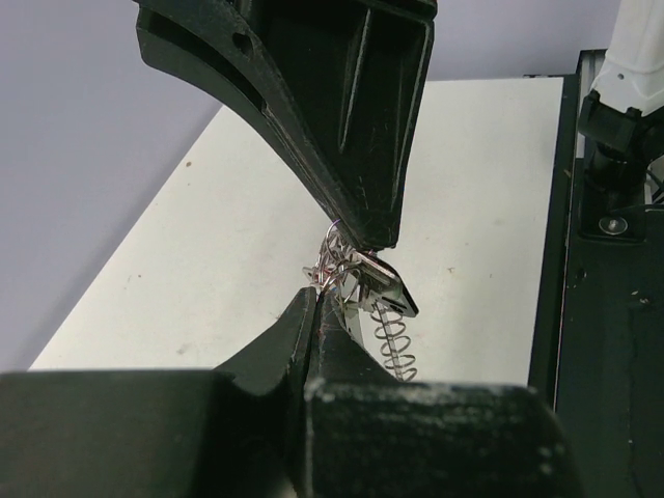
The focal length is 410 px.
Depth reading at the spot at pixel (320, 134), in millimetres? 136 mm.
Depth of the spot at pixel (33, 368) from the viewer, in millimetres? 636 mm.
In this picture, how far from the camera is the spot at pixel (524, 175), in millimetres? 592 mm.
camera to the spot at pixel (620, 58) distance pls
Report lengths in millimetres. 396 mm.
